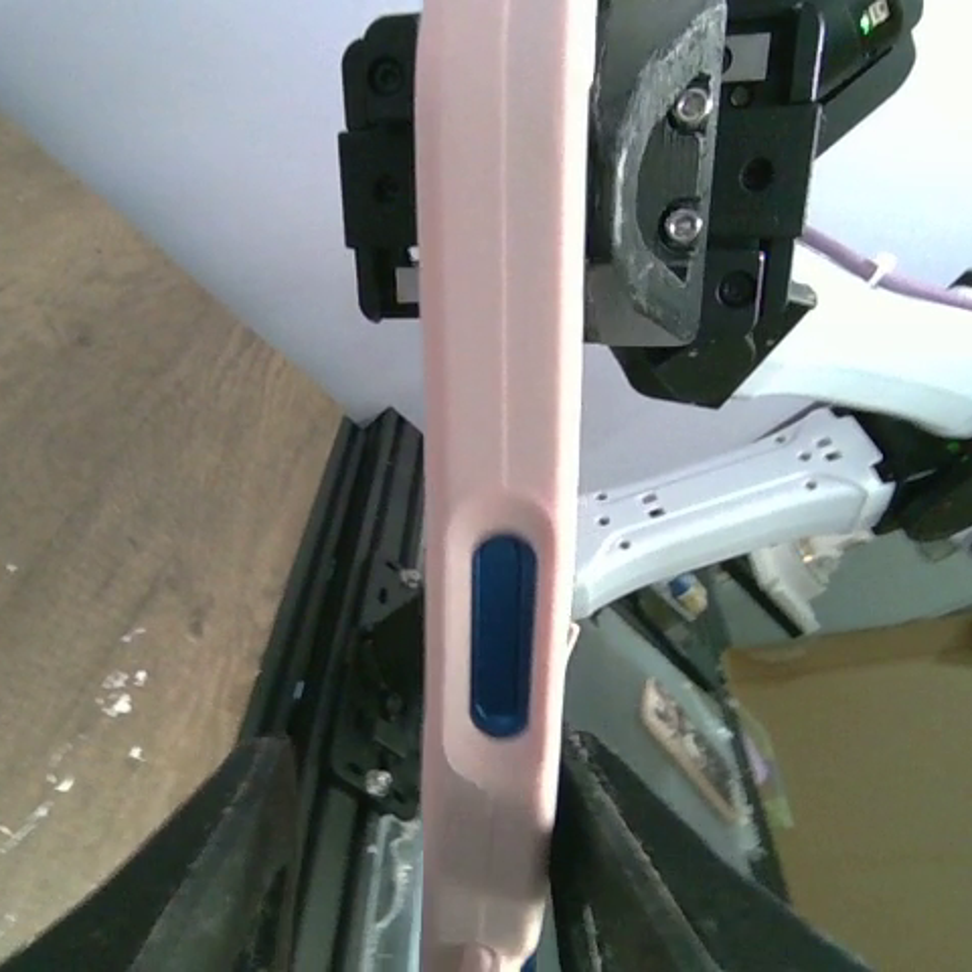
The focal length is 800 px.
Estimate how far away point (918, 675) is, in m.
3.184
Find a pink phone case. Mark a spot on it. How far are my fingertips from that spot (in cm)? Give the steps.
Where the fingertips would meet: pixel (420, 782), depth ~ 9.5 cm
Pink phone case: pixel (503, 65), depth ~ 6.1 cm
Ahead = object depth - fingertip depth = 6.1 - 9.5 = -3.4 cm
Right of the fingertips ~ 0.6 cm
Down from the fingertips ~ -6.8 cm
Straight-line distance = sqrt(ahead**2 + right**2 + down**2) = sqrt((-3.4)**2 + 0.6**2 + (-6.8)**2) = 7.6 cm
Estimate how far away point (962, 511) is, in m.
0.437
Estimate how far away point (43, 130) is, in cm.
65.4
